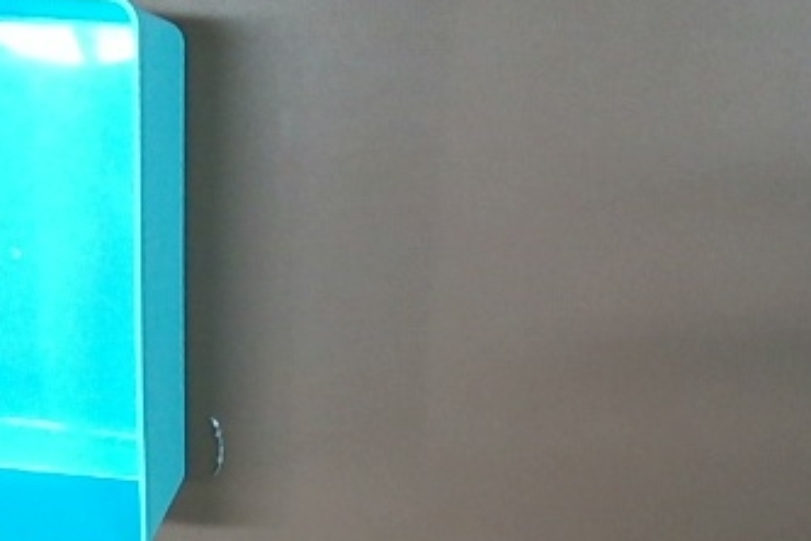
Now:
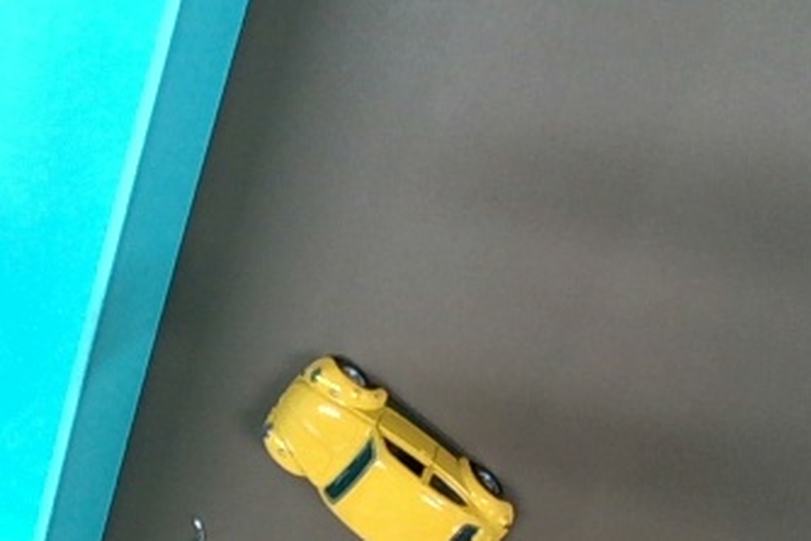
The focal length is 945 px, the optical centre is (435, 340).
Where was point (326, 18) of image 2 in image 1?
[227, 87]
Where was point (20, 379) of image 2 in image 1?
[106, 357]
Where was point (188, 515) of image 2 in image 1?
[228, 419]
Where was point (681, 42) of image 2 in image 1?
[432, 43]
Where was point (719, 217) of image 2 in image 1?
[489, 138]
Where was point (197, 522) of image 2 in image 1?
[235, 422]
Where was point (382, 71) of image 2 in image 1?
[267, 109]
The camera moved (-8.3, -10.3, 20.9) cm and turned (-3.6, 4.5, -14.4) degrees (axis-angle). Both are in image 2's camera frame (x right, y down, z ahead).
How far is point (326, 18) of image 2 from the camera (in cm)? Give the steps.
In image 1: (227, 87)
Lens distortion: small
Without the rotation = (227, 87) rotated by (3.6, -4.5, 14.4) degrees = (224, -38)
Disparity in x = 224 - 326 = -102 px
Pixels from centre = 224 - 435 = -211 px
Depth = (focal length * move right - pixels from centre * move ahead) / disparity = (945 * (-8.3) - (-211) * 20.9) / (-102) = (-7843.5 - (-4409.9)) / (-102) = -3433.6 / (-102) = 33.7 cm
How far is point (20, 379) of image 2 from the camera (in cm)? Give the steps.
In image 1: (106, 357)
Lens distortion: small
Without the rotation = (106, 357) rotated by (3.6, -4.5, 14.4) degrees = (34, 203)
Disparity in y = 203 - 379 = -176 px
Pixels from centre = 203 - 340 = -137 px
Depth = (focal length * move down - pixels from centre * move ahead) / disparity = (945 * (-10.3) - (-137) * 20.9) / (-176) = (-9733.5 - (-2863.3)) / (-176) = -6870.2 / (-176) = 39.0 cm
